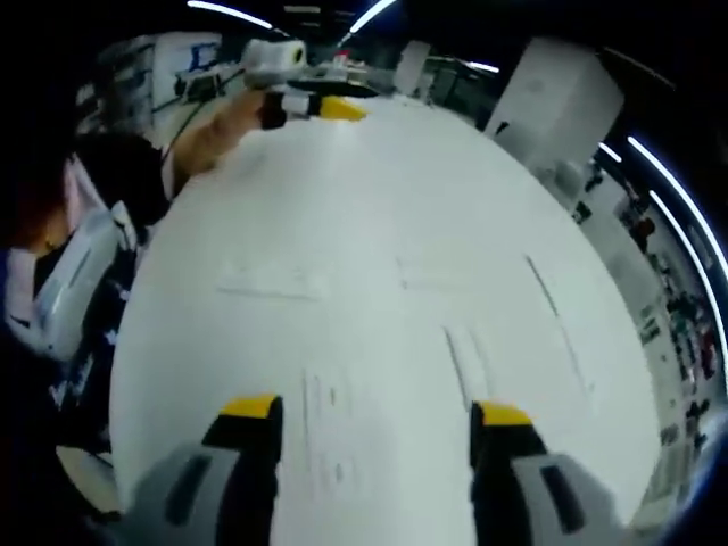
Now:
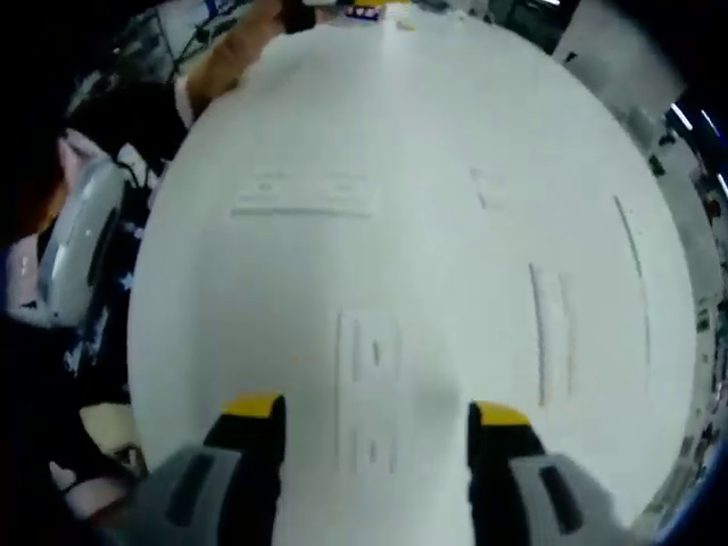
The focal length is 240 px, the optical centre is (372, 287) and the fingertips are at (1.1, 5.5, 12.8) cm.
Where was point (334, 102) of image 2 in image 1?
[293, 200]
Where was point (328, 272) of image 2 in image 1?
[291, 340]
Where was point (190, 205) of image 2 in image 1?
[174, 276]
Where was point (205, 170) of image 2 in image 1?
[187, 246]
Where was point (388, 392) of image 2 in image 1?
[345, 426]
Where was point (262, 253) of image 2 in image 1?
[238, 323]
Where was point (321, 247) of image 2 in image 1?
[285, 321]
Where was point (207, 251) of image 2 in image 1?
[189, 321]
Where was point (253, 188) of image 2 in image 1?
[228, 269]
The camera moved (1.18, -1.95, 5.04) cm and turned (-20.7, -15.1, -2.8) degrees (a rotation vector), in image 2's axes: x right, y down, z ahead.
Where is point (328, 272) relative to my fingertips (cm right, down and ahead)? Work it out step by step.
Match in image 1: (291, 340)
Lens distortion: too large to triangulate
Depth: about 13.9 cm
Right of the camera = (x - centre x) * depth / focal length = (328 - 372) * 13.9 / 240 = -2.5 cm
Down from the camera = (y - centre y) * depth / focal length = (272 - 287) * 13.9 / 240 = -0.9 cm
From the fingertips = (right, down, depth) - fingertips = (-2.5, -0.9, 13.9) - (1.1, 5.5, 12.8) = (-3.6, -6.4, 1.1) cm
Would the fingertips close on that exact spot? no
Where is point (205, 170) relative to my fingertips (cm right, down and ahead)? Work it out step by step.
Match in image 1: (187, 246)
Lens distortion: large, but it mostly cancels out here
Corrected for the turn = (187, 246) rotated by (20.7, 15.1, 2.8) degrees = (260, 153)
Disparity in x = 260 - 205 = 55 px
Pixels from centre = 260 - 372 = -112 px
Depth = (focal length * move right - pixels from centre * move ahead) / disparity = (240 * 1.18 - (-112) * 5.04) / 55 = (283.2 - (-564.48)) / 55 = 847.68 / 55 = 15.4 cm
Right of the camera: about -14.8 cm
Down from the camera: about -10.5 cm
From the fingertips = (right, down, depth) - fingertips = (-14.8, -10.5, 15.4) - (1.1, 5.5, 12.8) = (-15.9, -16.0, 2.6) cm
Would the fingertips close on that exact spot? no
